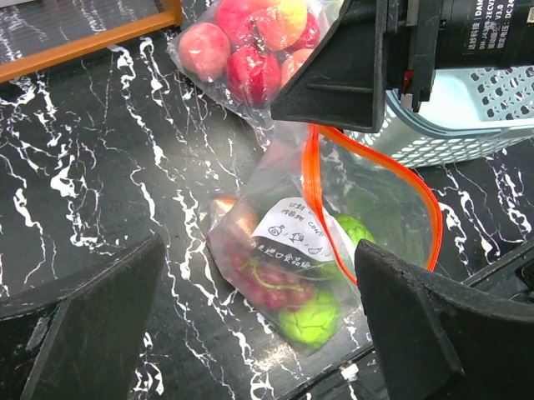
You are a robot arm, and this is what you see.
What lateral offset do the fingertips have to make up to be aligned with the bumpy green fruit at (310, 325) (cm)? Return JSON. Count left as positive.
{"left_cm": -5.4}

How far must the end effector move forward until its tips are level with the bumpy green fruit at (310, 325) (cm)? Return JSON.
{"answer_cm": 4.1}

